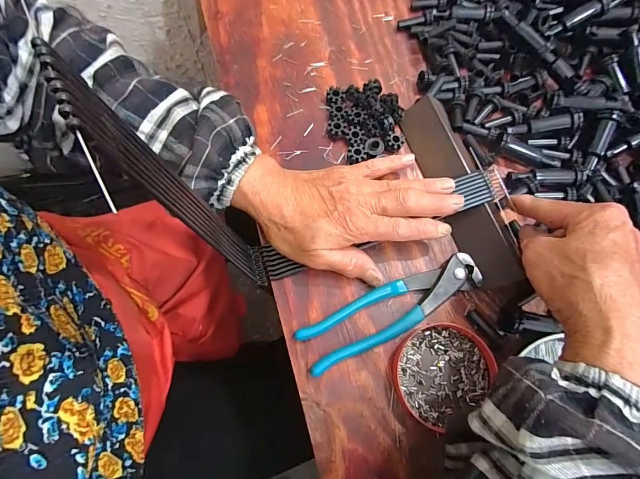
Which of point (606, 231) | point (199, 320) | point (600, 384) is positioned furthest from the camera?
point (199, 320)

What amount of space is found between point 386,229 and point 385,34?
25.8 cm

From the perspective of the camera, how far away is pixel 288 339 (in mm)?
289

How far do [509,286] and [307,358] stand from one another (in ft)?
0.629

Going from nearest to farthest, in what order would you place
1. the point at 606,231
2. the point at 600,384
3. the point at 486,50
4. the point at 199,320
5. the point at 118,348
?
1. the point at 600,384
2. the point at 606,231
3. the point at 118,348
4. the point at 486,50
5. the point at 199,320

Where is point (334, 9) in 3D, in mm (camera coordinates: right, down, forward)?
(16, -268, 403)

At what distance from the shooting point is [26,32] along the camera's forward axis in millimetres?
216

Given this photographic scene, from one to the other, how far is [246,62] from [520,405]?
1.253 feet

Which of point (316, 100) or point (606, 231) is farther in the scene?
point (316, 100)

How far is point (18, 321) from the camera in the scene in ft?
0.589

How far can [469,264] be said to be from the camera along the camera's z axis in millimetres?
302

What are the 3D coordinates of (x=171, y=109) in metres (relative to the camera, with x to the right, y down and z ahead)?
(-0.110, -0.096, 0.257)

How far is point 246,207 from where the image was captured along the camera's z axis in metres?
0.284

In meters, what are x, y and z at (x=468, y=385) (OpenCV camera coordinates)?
(0.120, 0.119, 0.282)

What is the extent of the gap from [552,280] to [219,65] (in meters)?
0.361

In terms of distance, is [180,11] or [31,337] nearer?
[31,337]

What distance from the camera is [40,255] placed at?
23.1cm

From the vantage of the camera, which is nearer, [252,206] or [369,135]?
[252,206]

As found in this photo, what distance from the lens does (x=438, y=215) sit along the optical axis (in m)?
0.296

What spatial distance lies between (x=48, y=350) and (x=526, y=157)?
409 millimetres

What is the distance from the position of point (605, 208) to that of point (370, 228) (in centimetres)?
15.4

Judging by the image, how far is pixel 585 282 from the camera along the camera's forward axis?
20.2 centimetres

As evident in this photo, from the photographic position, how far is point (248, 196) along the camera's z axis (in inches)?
10.88
